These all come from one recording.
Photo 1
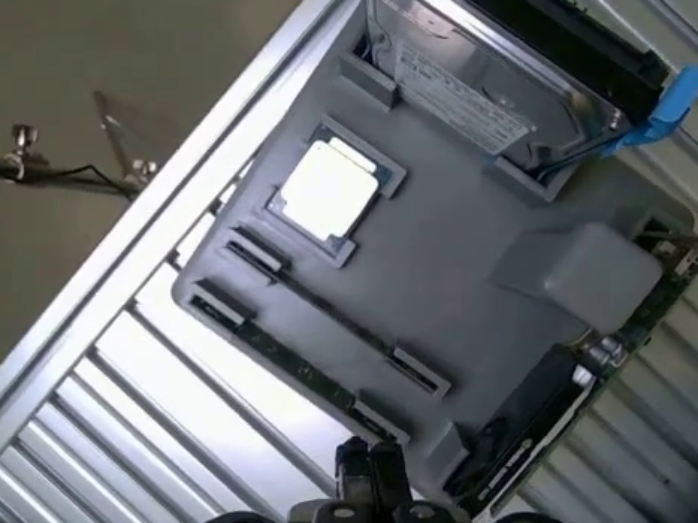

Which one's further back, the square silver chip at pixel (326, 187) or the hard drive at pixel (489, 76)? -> The square silver chip.
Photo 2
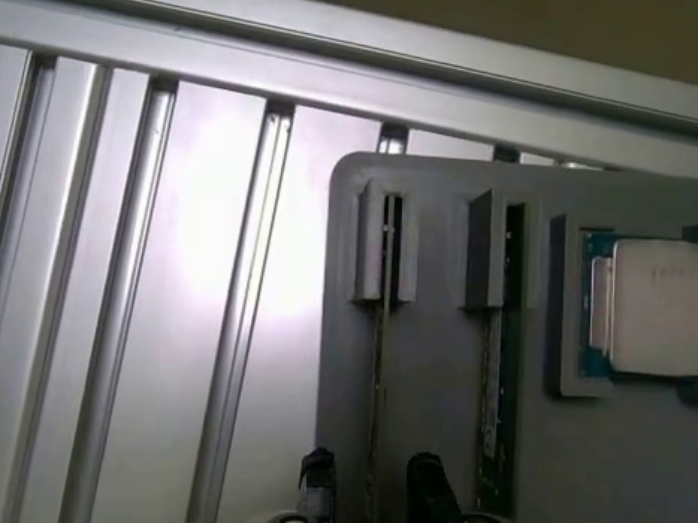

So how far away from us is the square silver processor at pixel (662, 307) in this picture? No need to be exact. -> ~18 cm.
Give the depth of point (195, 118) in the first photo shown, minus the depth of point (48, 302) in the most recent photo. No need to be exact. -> 98 cm.
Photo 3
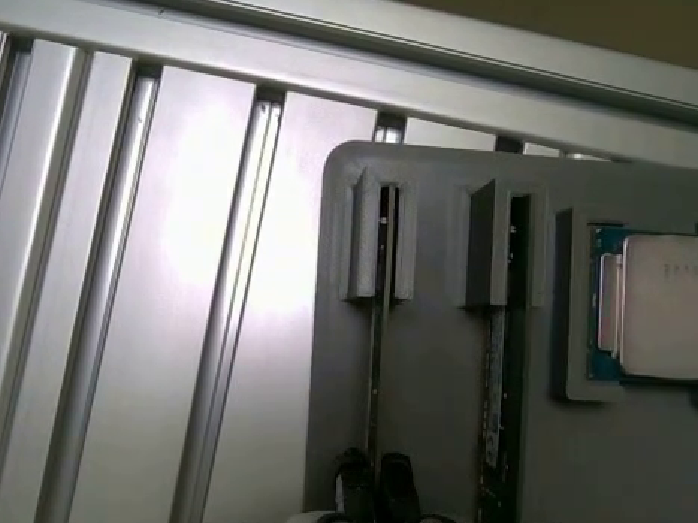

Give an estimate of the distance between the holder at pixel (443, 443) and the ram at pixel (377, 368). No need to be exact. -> ~3 cm.
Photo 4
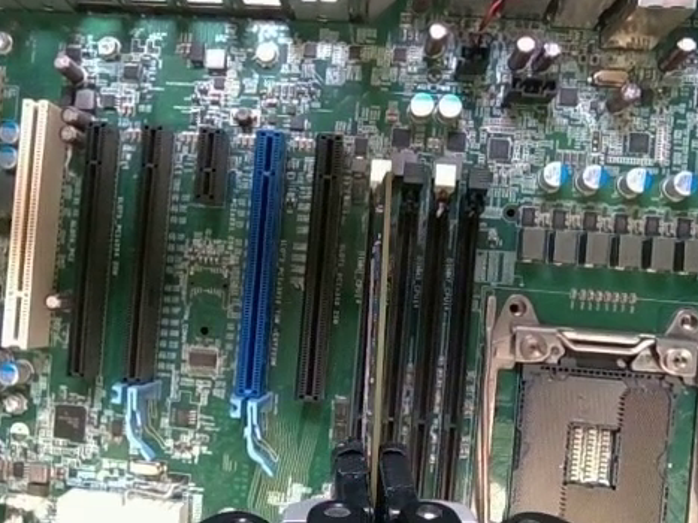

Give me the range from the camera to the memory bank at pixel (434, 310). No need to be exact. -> ~20 cm.
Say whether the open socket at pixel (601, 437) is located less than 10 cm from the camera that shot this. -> No.
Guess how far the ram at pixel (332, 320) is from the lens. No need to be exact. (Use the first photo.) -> ~32 cm.
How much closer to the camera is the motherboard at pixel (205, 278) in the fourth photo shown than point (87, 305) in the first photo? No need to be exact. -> 14 cm.
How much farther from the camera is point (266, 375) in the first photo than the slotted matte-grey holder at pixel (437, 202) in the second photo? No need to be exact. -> 15 cm.
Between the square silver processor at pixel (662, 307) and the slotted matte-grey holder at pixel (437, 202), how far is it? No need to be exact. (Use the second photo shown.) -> ~8 cm.
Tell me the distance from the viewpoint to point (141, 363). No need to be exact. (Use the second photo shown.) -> ~19 cm.
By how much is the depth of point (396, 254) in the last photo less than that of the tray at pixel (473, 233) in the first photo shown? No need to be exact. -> 12 cm.
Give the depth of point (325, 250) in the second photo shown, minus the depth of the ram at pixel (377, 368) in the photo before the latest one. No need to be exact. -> 3 cm.
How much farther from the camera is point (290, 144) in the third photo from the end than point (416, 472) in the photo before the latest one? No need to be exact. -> 3 cm.
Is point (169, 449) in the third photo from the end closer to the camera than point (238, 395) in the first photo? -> Yes.
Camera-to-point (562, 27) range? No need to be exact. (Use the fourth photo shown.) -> ~21 cm.
